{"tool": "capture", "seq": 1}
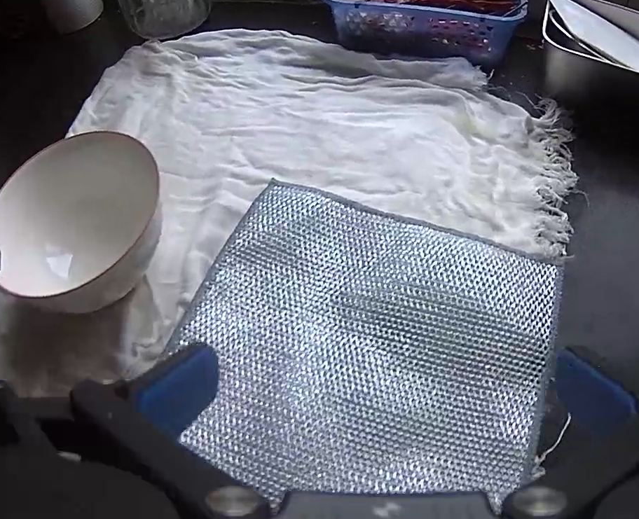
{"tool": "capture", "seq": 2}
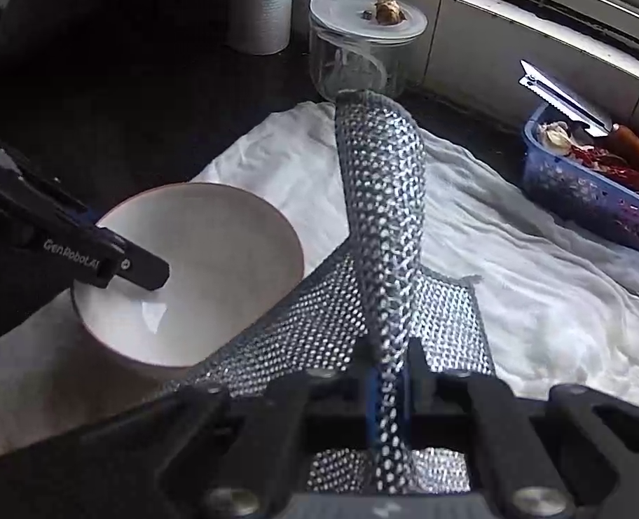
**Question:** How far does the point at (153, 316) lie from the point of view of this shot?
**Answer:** Close to 273 millimeters.

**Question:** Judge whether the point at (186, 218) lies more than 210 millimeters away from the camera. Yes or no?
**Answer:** yes

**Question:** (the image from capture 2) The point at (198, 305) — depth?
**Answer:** It's about 277 millimeters away.

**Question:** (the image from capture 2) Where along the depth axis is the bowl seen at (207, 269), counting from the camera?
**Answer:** Estimated at 281 millimeters.

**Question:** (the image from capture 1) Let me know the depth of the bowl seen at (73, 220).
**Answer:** The camera is 300 millimeters from the bowl seen at (73, 220).

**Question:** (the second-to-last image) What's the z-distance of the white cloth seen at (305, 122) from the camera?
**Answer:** 366 millimeters or so.

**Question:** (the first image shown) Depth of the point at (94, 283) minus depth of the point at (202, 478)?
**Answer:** That's about 172 millimeters.

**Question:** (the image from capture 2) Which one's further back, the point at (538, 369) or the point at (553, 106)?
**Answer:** The point at (553, 106) is the more distant one.

